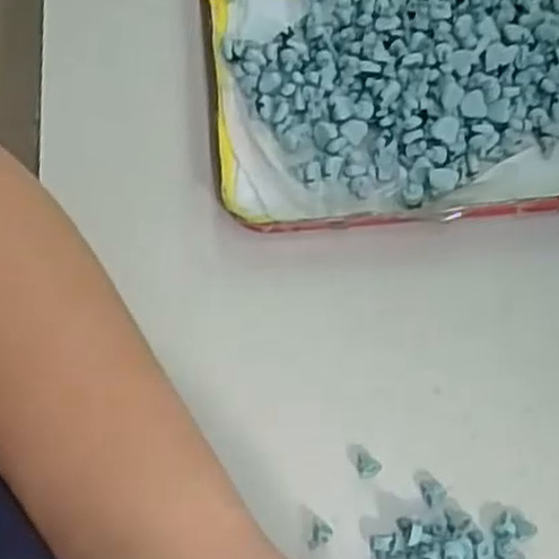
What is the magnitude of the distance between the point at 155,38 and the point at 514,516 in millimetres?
286

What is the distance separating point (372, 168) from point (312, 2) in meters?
0.10

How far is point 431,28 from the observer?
390 millimetres

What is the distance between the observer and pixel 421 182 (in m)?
0.36

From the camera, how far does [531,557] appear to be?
0.984ft

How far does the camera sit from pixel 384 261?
1.162 ft

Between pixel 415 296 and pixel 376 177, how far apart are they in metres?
0.06

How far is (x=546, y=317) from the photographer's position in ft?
1.12

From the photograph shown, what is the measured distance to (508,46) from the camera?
39.3 cm

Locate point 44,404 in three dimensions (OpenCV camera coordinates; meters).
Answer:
(-0.074, 0.040, 0.270)

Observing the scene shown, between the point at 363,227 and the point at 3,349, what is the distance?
0.509ft

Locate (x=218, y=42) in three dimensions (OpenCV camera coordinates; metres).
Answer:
(-0.028, -0.110, 0.399)

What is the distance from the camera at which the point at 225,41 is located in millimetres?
402

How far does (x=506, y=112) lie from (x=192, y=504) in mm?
232

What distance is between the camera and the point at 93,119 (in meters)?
0.41

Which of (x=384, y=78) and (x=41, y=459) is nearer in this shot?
(x=41, y=459)

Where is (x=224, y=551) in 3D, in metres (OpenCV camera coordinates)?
(-0.015, 0.074, 0.228)

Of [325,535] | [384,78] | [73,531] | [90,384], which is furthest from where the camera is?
[384,78]

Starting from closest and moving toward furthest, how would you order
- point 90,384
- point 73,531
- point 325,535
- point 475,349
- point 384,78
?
1. point 73,531
2. point 90,384
3. point 325,535
4. point 475,349
5. point 384,78

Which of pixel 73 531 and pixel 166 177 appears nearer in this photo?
pixel 73 531

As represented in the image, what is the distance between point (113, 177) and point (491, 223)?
17.1 cm

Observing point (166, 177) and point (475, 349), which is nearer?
point (475, 349)

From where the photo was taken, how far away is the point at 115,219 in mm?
382
